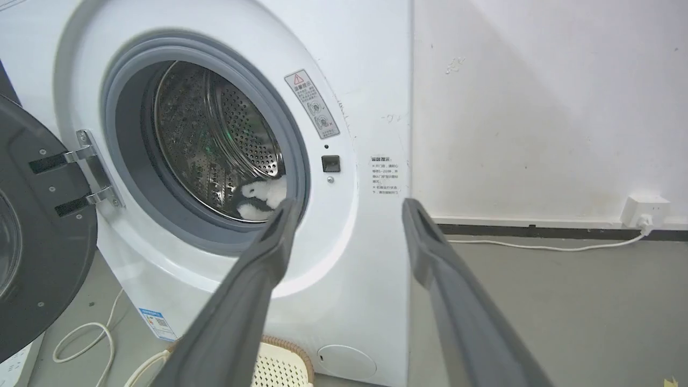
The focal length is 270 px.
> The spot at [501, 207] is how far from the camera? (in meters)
0.830 meters
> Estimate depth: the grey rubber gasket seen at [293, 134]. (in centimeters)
32.3 centimeters
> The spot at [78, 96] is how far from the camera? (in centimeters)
38.0 centimeters
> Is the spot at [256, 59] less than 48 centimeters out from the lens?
yes
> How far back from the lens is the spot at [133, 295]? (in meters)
0.570 meters
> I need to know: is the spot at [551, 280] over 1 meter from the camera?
no
